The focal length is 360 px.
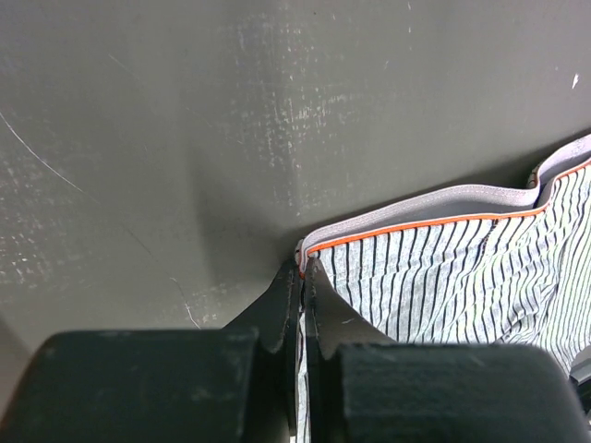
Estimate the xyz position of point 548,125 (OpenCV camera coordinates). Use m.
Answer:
(0.120, -0.047, 0.173)

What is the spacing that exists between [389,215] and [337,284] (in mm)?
39

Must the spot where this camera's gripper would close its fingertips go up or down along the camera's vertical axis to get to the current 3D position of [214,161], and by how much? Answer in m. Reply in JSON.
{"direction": "up", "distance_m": 0.039}

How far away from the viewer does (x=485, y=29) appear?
0.437 feet

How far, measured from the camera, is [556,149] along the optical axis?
18.5 centimetres

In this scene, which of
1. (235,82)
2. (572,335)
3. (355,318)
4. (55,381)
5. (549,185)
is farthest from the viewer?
(572,335)

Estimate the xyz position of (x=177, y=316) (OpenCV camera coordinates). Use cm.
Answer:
(-4.8, 3.7, 14.1)

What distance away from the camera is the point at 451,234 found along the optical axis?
0.562 ft

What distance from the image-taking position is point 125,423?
0.097 ft

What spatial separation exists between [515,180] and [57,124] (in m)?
0.197

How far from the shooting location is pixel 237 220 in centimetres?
13.1

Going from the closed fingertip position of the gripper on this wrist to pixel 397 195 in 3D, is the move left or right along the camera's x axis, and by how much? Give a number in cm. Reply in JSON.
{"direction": "right", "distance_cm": 4.1}

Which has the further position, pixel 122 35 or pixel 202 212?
pixel 202 212

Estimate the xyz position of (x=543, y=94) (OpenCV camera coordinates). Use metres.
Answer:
(0.110, -0.058, 0.162)

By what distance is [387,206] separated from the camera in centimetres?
15.5

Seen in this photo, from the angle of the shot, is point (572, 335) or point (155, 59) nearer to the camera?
point (155, 59)

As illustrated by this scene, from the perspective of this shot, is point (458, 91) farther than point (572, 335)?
No

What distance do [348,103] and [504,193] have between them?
3.79 inches

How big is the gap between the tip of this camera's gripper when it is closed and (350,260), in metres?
0.023

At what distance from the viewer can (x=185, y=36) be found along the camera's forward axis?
9.7cm

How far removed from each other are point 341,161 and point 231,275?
61 millimetres

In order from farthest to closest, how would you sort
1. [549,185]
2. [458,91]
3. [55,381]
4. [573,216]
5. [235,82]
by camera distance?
[573,216] → [549,185] → [458,91] → [235,82] → [55,381]

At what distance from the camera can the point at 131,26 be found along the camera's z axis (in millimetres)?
92

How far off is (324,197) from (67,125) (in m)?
0.087

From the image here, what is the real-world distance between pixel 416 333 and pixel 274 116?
150mm

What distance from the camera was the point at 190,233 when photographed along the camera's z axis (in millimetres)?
126

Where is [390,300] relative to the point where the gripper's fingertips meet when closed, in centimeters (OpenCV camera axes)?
(4.5, 2.1, 3.3)
